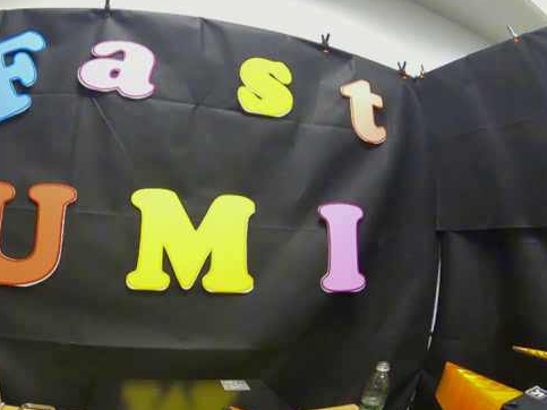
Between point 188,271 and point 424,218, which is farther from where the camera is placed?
point 424,218

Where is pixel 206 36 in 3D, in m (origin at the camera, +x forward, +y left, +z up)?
(1.123, 0.174, 0.665)

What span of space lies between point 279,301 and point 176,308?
0.942 feet

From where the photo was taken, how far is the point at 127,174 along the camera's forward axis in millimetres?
916

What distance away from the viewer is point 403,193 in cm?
124.8

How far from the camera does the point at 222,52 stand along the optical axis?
44.59 inches

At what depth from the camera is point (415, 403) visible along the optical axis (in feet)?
3.515

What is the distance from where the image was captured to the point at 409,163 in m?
1.298

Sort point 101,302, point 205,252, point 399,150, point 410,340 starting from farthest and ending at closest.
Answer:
point 399,150, point 410,340, point 205,252, point 101,302

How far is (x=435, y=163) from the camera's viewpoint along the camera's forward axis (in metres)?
1.328

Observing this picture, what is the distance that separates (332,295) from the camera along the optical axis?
1.042m

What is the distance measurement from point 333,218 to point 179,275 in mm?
506

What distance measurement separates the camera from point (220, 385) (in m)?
0.557

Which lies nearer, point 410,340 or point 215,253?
point 215,253

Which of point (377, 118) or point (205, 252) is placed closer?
point (205, 252)

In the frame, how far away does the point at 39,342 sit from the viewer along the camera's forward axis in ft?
2.275

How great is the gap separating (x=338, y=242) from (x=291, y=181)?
0.810ft

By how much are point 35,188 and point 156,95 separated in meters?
0.467

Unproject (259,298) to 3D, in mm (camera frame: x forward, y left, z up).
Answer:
(956, 30, -284)

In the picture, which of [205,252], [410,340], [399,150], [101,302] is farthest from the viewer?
[399,150]

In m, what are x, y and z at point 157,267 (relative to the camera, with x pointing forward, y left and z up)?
(0.877, 0.293, -0.182)

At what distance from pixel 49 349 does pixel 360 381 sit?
94.2cm

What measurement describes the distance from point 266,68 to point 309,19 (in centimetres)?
43.8
